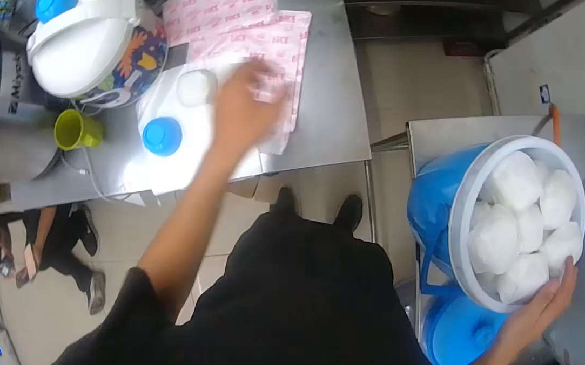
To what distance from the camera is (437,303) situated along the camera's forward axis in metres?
0.681

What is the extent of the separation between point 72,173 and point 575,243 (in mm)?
1067

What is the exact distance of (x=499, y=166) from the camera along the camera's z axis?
0.383 meters

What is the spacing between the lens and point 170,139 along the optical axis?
684 millimetres

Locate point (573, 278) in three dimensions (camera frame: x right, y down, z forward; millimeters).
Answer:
(422, 138, 346)

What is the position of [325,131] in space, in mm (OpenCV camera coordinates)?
(68, -104, 675)

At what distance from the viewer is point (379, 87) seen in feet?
5.192

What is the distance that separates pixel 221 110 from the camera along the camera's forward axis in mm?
405

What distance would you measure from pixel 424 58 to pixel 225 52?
121.4 centimetres

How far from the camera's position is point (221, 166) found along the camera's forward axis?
0.403 m

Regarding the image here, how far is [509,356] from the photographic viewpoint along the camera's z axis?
1.134 feet

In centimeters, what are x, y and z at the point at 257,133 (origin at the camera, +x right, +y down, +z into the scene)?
(-4.4, -6.2, 41.7)

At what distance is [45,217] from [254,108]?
4.553 ft

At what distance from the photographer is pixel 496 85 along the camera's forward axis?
1331 mm

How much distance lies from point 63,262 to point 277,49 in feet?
5.569

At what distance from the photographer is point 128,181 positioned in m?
0.730

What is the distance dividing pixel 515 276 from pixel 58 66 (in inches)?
32.62

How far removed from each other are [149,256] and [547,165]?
0.560m
